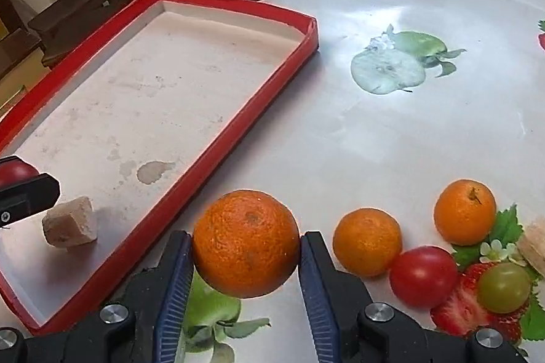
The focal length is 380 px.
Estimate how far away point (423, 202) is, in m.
0.199
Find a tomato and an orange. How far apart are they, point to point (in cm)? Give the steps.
Tomato: at (422, 274), depth ~ 14.9 cm
Orange: at (245, 238), depth ~ 10.8 cm
Difference in the image plane ~ 8.6 cm
Depth difference = 14.9 - 10.8 = 4.1 cm
Straight-line distance = sqrt(difference in the image plane**2 + depth difference**2) = sqrt(8.6**2 + 4.1**2) = 9.5 cm
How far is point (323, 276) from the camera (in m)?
0.093
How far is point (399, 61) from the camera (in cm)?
27.9
